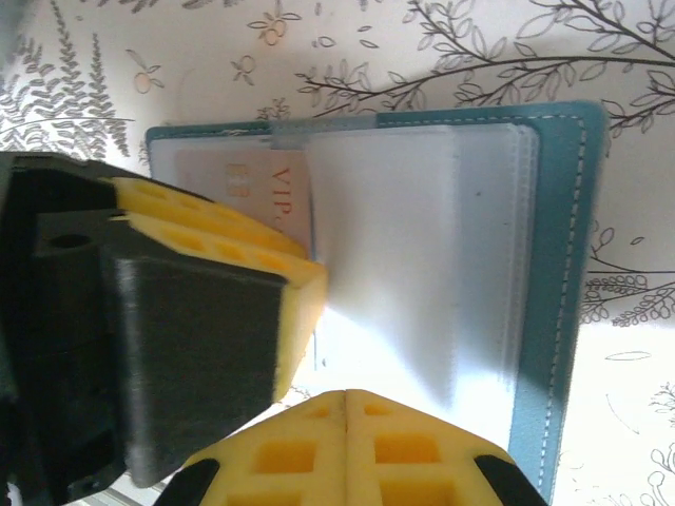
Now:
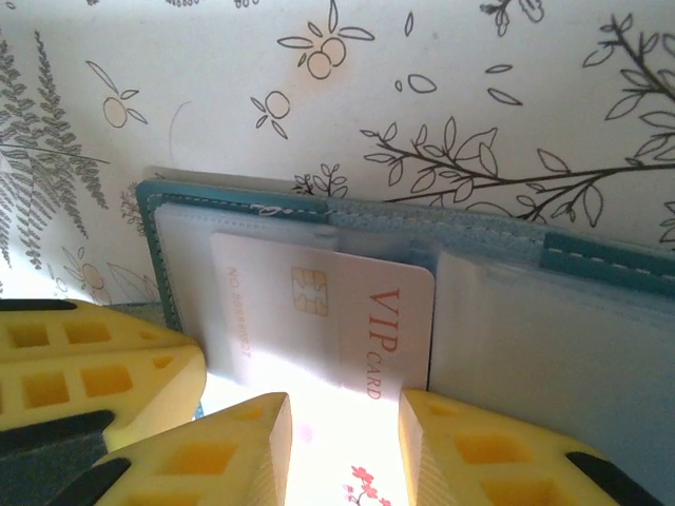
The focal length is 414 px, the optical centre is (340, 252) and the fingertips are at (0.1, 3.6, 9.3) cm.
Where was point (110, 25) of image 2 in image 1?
[144, 24]
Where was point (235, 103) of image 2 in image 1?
[221, 66]
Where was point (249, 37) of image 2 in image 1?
[230, 24]
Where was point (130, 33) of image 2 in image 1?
[157, 27]
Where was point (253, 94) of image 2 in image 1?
[233, 59]
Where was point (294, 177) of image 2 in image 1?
[257, 110]
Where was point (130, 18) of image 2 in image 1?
[157, 18]
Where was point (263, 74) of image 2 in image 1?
[238, 46]
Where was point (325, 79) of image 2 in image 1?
[274, 45]
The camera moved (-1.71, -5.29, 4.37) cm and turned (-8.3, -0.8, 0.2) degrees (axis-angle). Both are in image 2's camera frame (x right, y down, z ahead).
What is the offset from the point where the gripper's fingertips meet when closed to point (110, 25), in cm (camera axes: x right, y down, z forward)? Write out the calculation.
Same point in image 1: (144, 24)
Lens distortion: small
Without the rotation = (144, 24) rotated by (8.3, 0.8, -0.2) degrees = (131, -59)
Parallax in y = -59 - 25 = -84 px
Pixels from centre = -59 - 252 = -311 px
Depth = (focal length * move down - pixels from centre * move ahead) / parallax = (414 * (-5.29) - (-311) * 4.37) / (-84) = (-2190.06 - (-1359.07)) / (-84) = -830.99 / (-84) = 9.9 cm
Right of the camera = (x - centre x) * depth / focal length = (110 - 340) * 9.9 / 414 = -5.5 cm
Down from the camera = (y - centre y) * depth / focal length = (25 - 252) * 9.9 / 414 = -5.4 cm
From the fingertips = (right, down, depth) - fingertips = (-5.5, -5.4, 9.9) - (0.1, 3.6, 9.3) = (-5.6, -9.0, 0.6) cm
Between the fingers? no
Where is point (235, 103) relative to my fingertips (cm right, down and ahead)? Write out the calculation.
Same point in image 1: (221, 66)
Lens distortion: small
Without the rotation = (221, 66) rotated by (8.3, 0.8, -0.2) degrees = (217, -10)
Parallax in y = -10 - 103 = -113 px
Pixels from centre = -10 - 252 = -262 px
Depth = (focal length * move down - pixels from centre * move ahead) / parallax = (414 * (-5.29) - (-262) * 4.37) / (-113) = (-2190.06 - (-1144.94)) / (-113) = -1045.12 / (-113) = 9.2 cm
Right of the camera = (x - centre x) * depth / focal length = (235 - 340) * 9.2 / 414 = -2.3 cm
Down from the camera = (y - centre y) * depth / focal length = (103 - 252) * 9.2 / 414 = -3.3 cm
From the fingertips = (right, down, depth) - fingertips = (-2.3, -3.3, 9.2) - (0.1, 3.6, 9.3) = (-2.4, -6.9, -0.1) cm
Between the fingers? no
